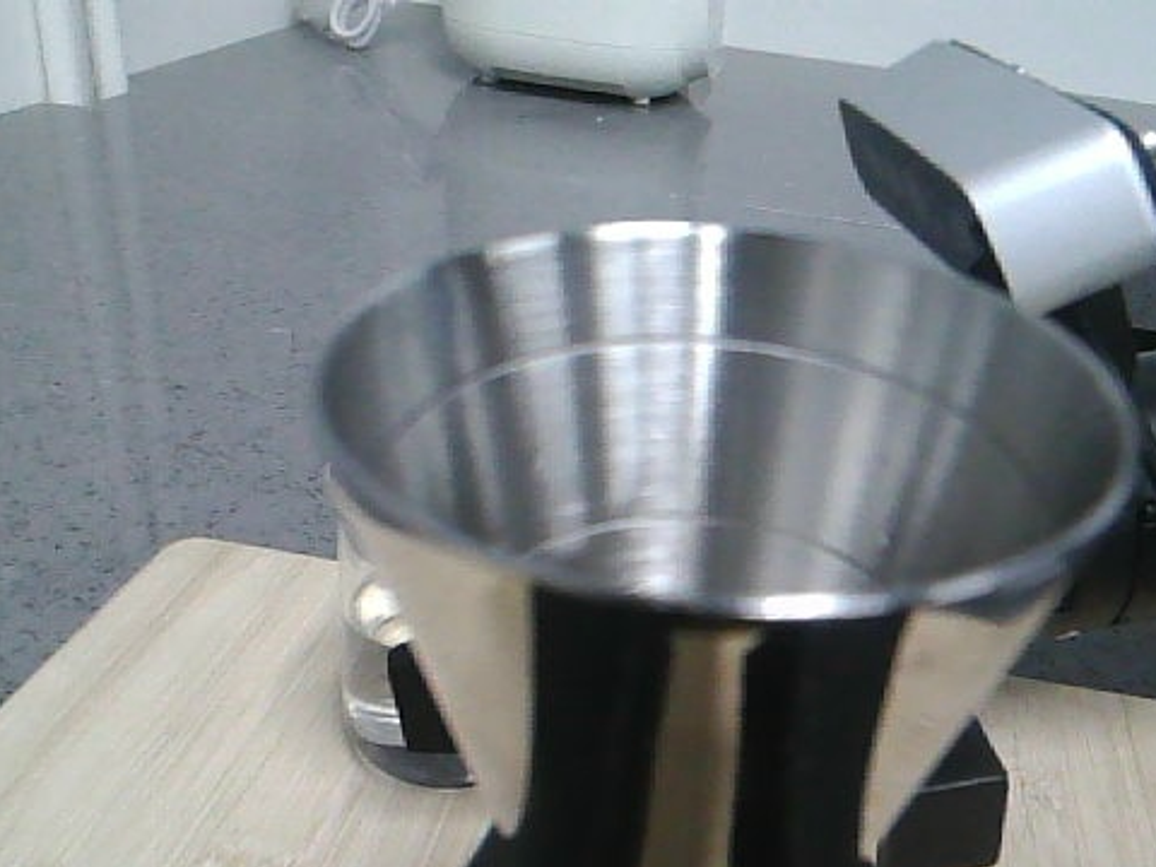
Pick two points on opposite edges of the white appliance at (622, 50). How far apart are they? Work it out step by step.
True size ≈ 19.5 cm
Edges: (456, 50), (716, 50)
Size in pixels = 716 - 456 = 260 px
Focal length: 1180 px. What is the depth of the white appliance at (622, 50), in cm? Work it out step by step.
Distance = focal length × true size / size in pixels = 1180 × 19.5 / 260 = 88.5 cm
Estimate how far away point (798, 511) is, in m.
0.11
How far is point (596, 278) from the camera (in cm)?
10.8
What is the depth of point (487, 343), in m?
0.10
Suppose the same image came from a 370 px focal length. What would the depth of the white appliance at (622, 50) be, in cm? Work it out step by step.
Distance = focal length × true size / size in pixels = 370 × 19.5 / 260 = 27.8 cm
